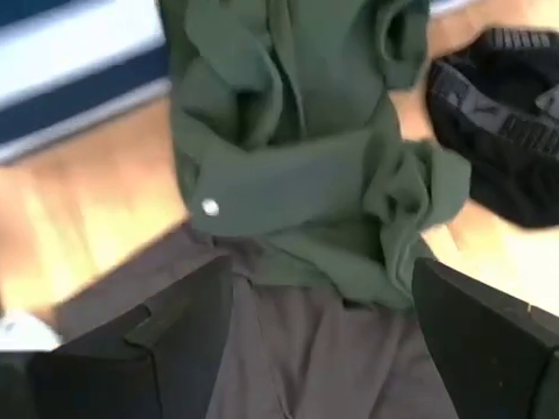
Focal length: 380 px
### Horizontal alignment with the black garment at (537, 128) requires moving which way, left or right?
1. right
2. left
1. right

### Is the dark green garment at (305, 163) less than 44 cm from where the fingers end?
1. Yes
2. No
1. Yes

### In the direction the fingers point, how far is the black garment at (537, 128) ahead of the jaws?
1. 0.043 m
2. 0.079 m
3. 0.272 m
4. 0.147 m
3. 0.272 m

